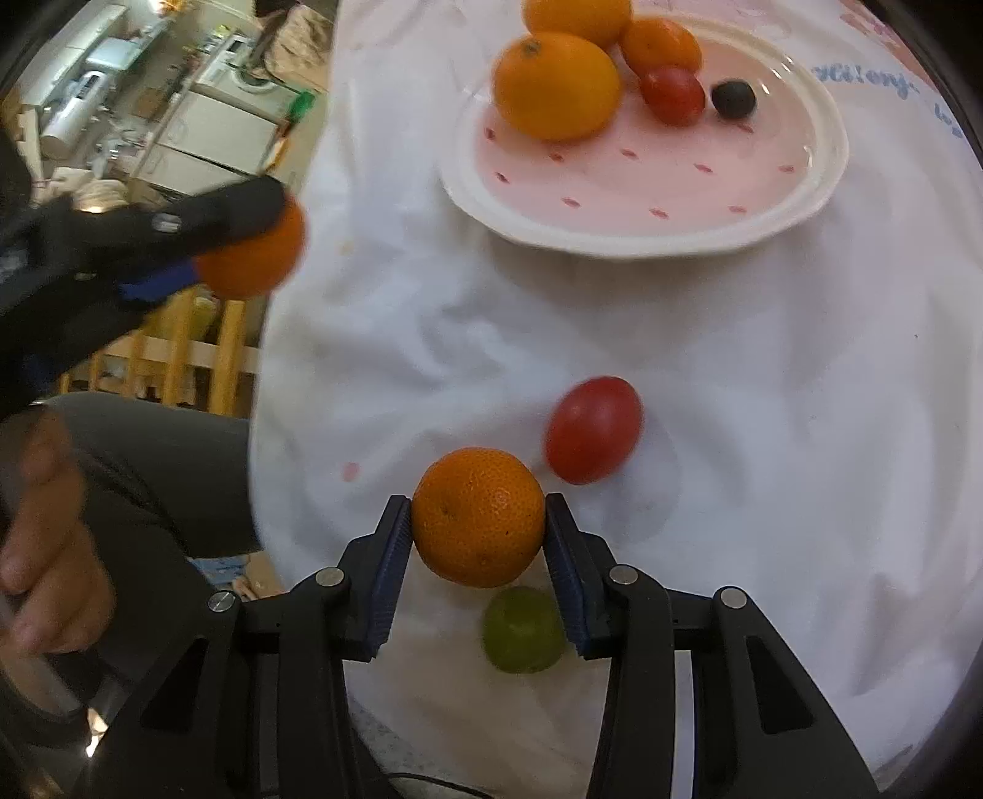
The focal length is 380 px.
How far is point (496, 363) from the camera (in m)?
0.155
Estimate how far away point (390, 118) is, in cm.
19.8
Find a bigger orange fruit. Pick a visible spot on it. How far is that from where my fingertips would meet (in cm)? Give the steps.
Where the fingertips would meet: at (480, 513), depth ≈ 12.9 cm
Bigger orange fruit: at (479, 506), depth ≈ 10.3 cm
Ahead = object depth - fingertip depth = 10.3 - 12.9 = -2.6 cm
Right of the fingertips ≈ 0.0 cm
Down from the fingertips ≈ -1.0 cm
Straight-line distance = √(ahead² + right² + down²) = √((-2.6)² + 0.0² + (-1.0)²) = 2.8 cm
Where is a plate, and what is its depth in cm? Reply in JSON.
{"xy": [643, 190], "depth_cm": 13.2}
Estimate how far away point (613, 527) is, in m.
0.122
